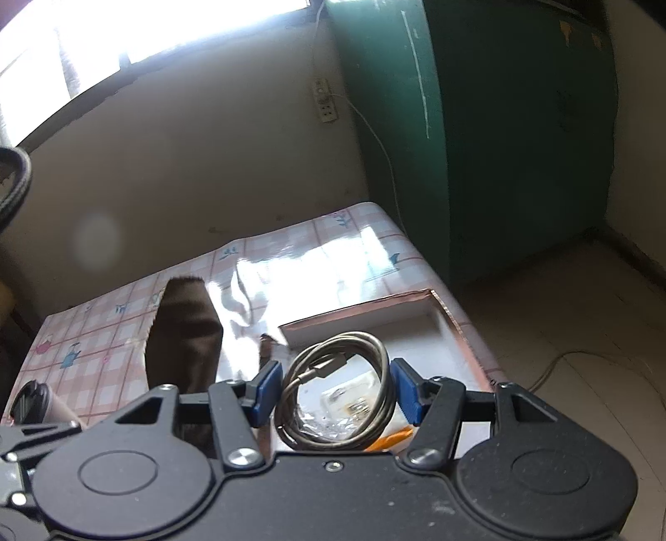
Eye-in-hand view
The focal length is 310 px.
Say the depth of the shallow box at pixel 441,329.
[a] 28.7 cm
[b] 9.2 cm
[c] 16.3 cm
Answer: a
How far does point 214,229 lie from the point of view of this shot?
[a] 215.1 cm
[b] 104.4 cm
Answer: b
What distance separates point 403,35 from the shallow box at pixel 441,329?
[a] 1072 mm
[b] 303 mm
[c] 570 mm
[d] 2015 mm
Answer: c
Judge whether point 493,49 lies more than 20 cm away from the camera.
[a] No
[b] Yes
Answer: b
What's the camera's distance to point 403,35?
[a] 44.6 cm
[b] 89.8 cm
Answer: a
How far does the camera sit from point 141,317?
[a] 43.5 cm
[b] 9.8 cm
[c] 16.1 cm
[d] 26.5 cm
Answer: a
